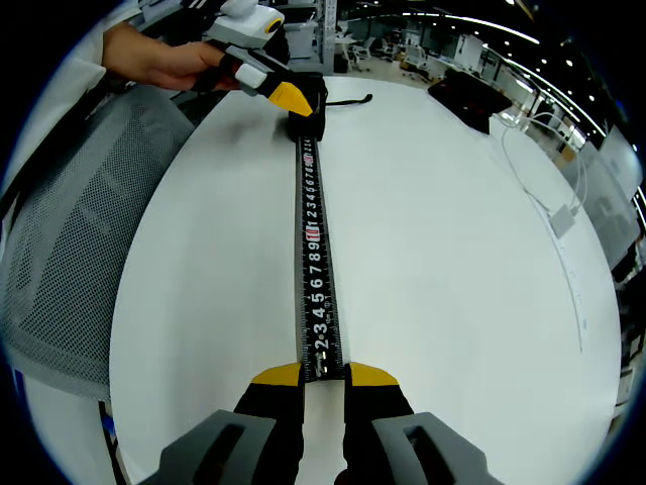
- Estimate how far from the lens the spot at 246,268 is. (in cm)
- 15.6 centimeters
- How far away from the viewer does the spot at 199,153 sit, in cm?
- 24.1 centimeters
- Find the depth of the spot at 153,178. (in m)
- 0.226 meters
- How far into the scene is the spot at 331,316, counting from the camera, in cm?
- 13.4 centimeters
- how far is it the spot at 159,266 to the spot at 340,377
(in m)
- 0.175 meters
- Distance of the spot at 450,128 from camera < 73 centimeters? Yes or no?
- Yes
